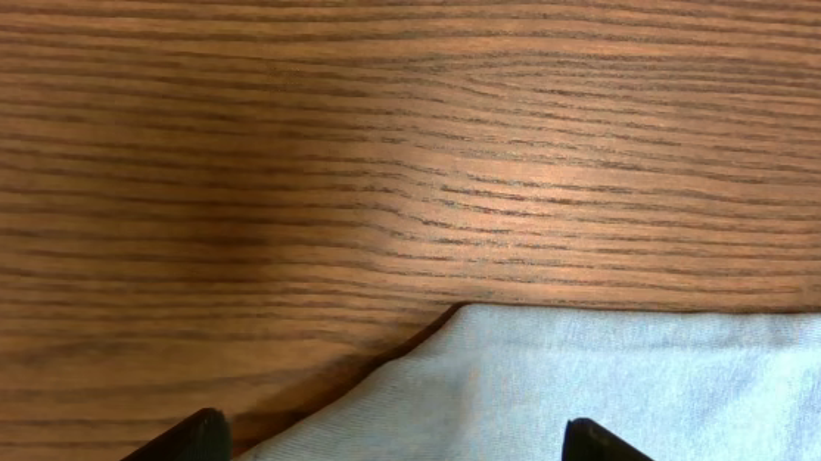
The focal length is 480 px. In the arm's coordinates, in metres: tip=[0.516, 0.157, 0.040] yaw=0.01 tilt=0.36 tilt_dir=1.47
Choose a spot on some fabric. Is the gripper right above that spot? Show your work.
Fabric: at (730, 392)
Where the gripper would land: (390, 368)
Gap right in the picture: about 0.104 m
Gap up in the picture: about -0.009 m
Picture right, in the arm's axes = (cos(yaw), sin(yaw)) = (cos(0.01), sin(0.01)) = (1.000, 0.010)
Picture up, in the arm's axes = (-sin(yaw), cos(yaw)) = (-0.010, 1.000)
Move = gap right * picture right + gap up * picture up = 0.104 * (1.000, 0.010) + (-0.009) * (-0.010, 1.000) = (0.104, -0.008) m
Goal = tip + move = (0.516, 0.157) + (0.104, -0.008) = (0.620, 0.149) m
Distance to move = sqrt(0.104^2 + (-0.008)^2) = 0.104 m
Lined up (within 0.02 m)? 0.104 >= 0.02, so no
